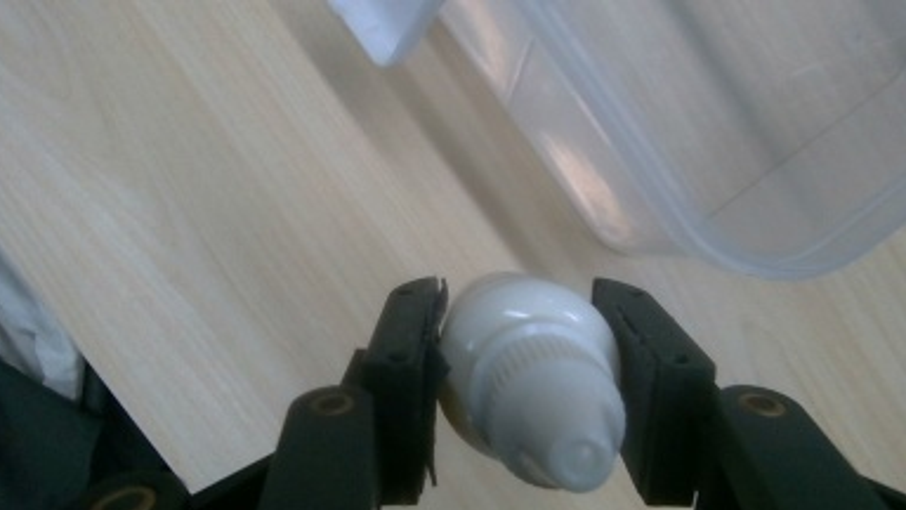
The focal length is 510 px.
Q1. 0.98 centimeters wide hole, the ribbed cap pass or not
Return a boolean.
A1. false

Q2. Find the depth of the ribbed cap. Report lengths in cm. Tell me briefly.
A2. Looks like 7.5 centimeters.

